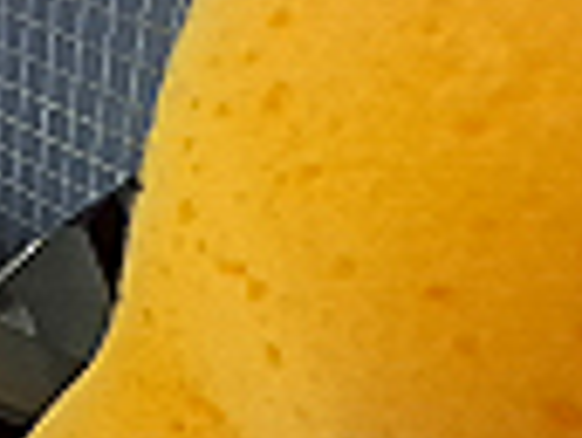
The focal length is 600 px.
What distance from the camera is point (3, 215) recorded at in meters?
0.977

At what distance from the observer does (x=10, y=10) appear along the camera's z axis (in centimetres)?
85.7

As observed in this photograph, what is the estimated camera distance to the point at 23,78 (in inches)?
34.49

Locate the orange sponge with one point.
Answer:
(510, 236)

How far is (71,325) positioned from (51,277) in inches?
1.87

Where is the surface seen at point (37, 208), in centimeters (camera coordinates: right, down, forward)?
(-39.2, -1.5, 93.2)

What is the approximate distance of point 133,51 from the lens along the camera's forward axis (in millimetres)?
769

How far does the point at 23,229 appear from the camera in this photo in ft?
3.153

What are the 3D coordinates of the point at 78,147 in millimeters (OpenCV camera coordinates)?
(-299, -101, 855)

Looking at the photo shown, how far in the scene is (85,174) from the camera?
863 mm

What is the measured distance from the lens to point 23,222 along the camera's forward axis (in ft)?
3.138

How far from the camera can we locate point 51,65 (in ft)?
2.764
